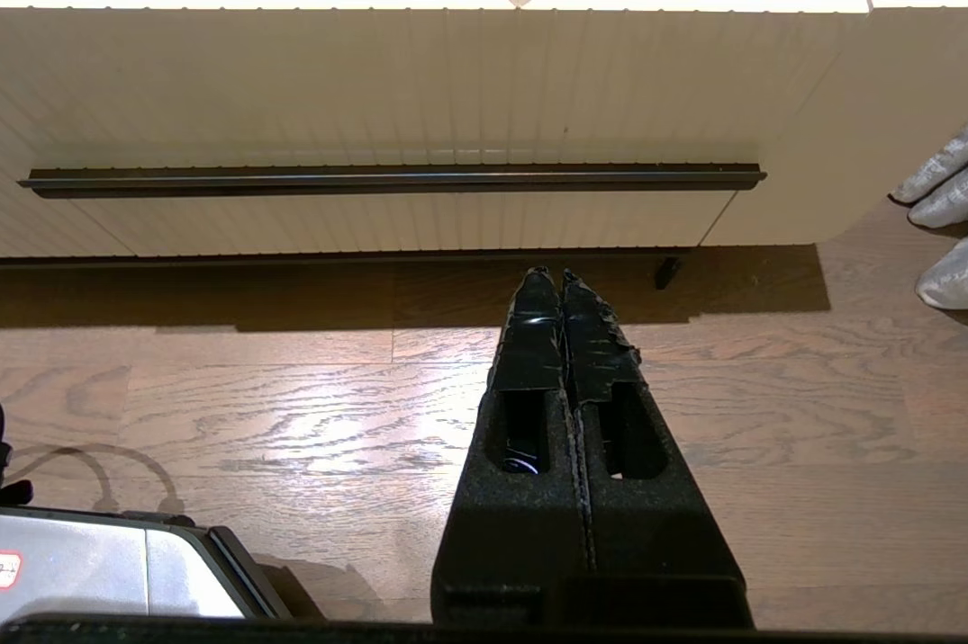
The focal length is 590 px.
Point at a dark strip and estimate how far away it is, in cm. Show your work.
Position in the image: (391, 179)
Edges: (19, 184), (766, 175)
Span in pixels = √((766 - 19)² + (184 - 175)²) = 747 px
Physical span ≈ 59.2 cm
Distance = focal length · physical span / span in pixels = 590 · 59.2 / 747 = 46.8 cm
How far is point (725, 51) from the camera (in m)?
0.361
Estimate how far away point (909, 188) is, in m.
0.764
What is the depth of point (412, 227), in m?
0.571
